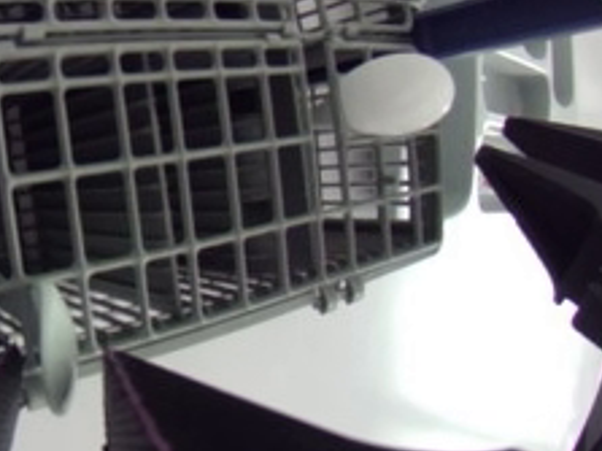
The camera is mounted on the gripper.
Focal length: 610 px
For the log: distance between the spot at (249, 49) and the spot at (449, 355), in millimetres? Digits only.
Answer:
356
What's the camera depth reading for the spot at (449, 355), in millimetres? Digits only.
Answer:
455
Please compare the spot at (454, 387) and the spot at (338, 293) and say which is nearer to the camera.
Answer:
spot at (338, 293)
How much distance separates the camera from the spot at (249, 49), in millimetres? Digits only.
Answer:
155
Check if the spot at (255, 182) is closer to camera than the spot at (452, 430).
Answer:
yep
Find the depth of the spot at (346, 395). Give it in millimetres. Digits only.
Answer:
374
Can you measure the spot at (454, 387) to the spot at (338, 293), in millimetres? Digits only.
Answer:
324
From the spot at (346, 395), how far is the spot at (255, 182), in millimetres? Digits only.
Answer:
241
